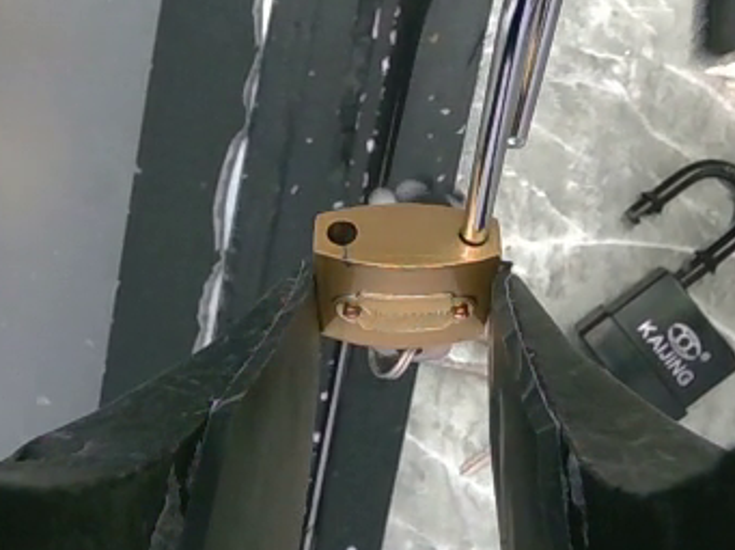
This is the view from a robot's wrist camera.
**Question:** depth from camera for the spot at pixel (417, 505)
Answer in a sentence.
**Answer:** Measured from the camera, the spot at pixel (417, 505) is 413 millimetres away.

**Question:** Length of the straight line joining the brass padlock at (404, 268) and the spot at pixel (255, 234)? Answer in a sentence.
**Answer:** A straight line from the brass padlock at (404, 268) to the spot at pixel (255, 234) would be 287 millimetres long.

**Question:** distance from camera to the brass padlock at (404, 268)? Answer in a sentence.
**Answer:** The brass padlock at (404, 268) lies at roughly 133 millimetres from the camera.

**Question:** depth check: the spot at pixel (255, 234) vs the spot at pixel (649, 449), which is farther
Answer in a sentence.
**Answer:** Looking at the spot at pixel (255, 234) and the spot at pixel (649, 449), the one further back is the spot at pixel (255, 234).

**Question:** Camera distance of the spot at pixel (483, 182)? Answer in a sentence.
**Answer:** In camera coordinates, the spot at pixel (483, 182) has a depth of 132 millimetres.

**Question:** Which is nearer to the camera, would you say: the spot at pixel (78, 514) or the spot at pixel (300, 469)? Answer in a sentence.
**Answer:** Looking at the spot at pixel (78, 514) and the spot at pixel (300, 469), the camera sits closer to the spot at pixel (78, 514).

